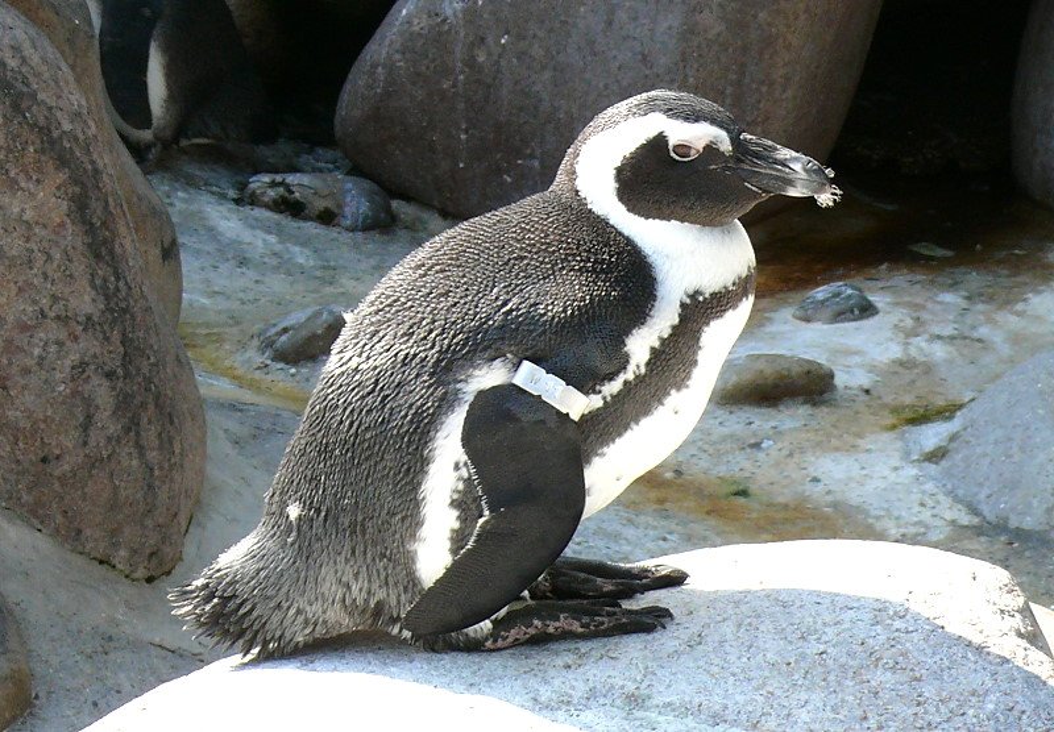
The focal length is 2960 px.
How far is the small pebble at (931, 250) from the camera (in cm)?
1182.8
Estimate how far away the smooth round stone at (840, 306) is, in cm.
1031.2
